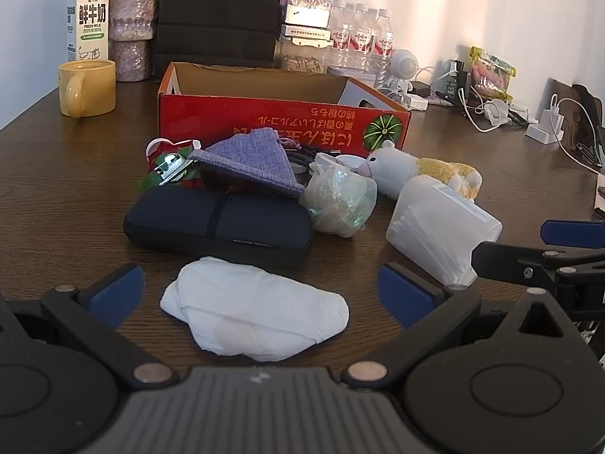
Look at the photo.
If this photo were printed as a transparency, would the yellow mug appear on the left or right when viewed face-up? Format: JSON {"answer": "left"}
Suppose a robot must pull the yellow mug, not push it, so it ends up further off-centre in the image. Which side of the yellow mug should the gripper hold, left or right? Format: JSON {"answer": "left"}
